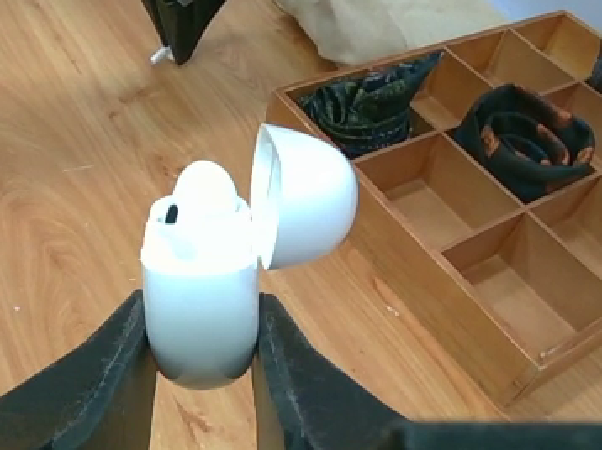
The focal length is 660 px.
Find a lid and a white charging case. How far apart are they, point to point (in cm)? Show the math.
Lid: at (303, 182), depth ≈ 11.0 cm
White charging case: at (202, 257), depth ≈ 10.7 cm
Gap across the image ≈ 2.1 cm
Depth gap = 11.0 − 10.7 = 0.3 cm
Total distance = √(gap across the image² + depth gap²) = √(2.1² + 0.3²) = 2.1 cm
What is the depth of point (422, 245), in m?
0.393
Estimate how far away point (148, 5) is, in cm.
52.6
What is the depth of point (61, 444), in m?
0.068
